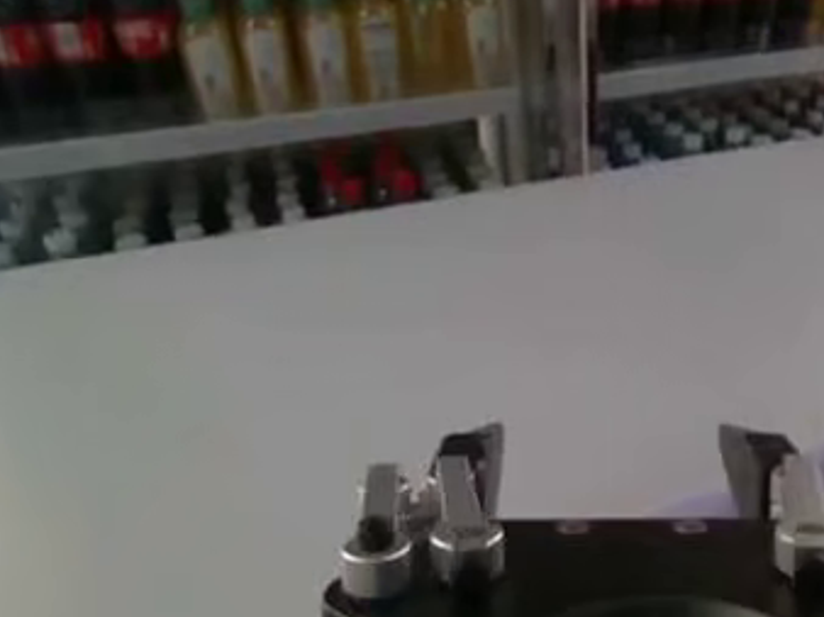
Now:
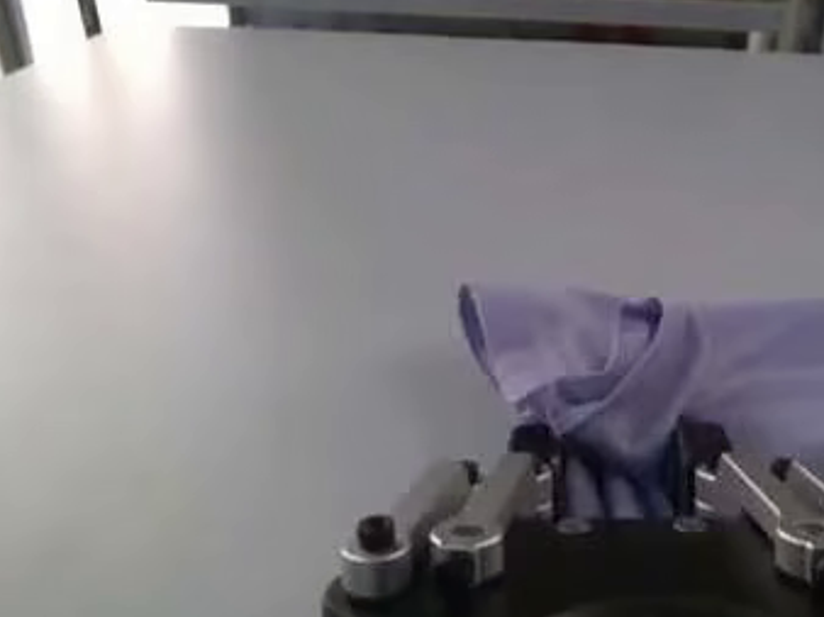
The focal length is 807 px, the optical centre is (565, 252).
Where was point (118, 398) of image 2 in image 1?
out of view
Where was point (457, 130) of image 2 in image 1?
[309, 362]
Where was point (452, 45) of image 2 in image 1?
[248, 244]
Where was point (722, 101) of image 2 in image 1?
[535, 255]
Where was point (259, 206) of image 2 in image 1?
[154, 530]
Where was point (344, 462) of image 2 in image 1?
out of view
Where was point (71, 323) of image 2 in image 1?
out of view
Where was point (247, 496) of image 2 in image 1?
out of view
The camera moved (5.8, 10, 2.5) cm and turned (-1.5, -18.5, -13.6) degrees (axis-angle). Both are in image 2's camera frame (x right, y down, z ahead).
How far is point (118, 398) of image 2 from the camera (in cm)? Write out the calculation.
Same point in image 1: out of view, so can't triangulate
Estimated depth: about 25.2 cm
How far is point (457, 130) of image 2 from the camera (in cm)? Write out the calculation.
Same point in image 1: (309, 362)
Lens distortion: small
Without the rotation = (309, 362) rotated by (1.5, 18.5, 13.6) degrees = (561, 306)
Disparity in y = 306 - 130 = 176 px
Pixels from centre = 306 - 252 = 54 px
Depth = (focal length * move down - pixels from centre * move ahead) / disparity = (807 * 10 - 54 * 2.5) / 176 = (8070 - 135) / 176 = 7935 / 176 = 45.1 cm
